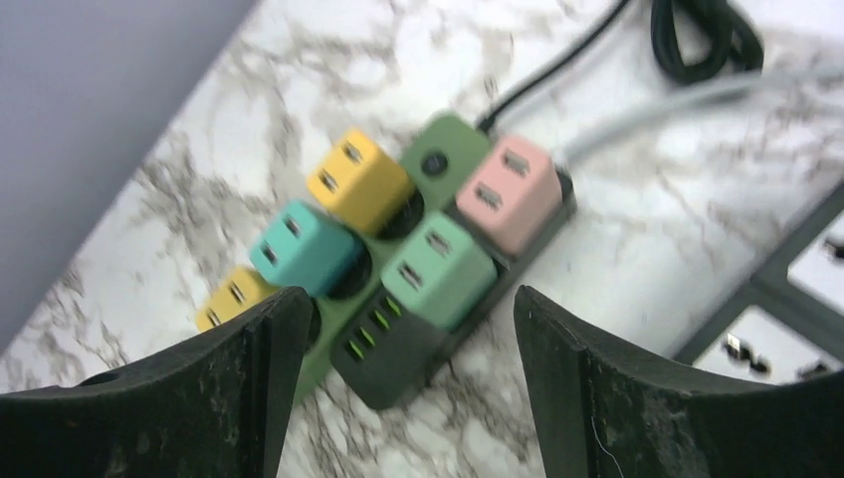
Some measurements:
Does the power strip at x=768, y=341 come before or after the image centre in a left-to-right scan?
After.
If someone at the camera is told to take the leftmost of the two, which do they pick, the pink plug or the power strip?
The pink plug.
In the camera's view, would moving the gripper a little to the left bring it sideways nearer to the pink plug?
No.
